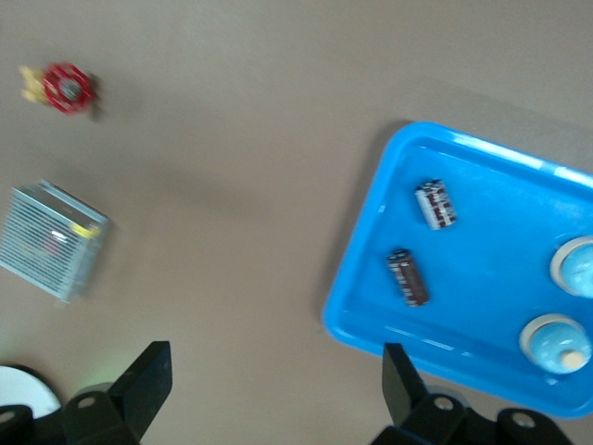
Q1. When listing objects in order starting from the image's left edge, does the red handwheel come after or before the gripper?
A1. before

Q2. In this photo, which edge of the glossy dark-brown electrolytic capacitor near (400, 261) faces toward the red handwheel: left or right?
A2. left

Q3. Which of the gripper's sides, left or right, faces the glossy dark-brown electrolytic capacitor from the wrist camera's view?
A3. right

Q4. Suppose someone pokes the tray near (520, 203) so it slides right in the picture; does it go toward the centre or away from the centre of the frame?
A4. away from the centre

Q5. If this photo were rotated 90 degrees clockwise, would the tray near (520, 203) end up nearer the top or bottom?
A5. bottom

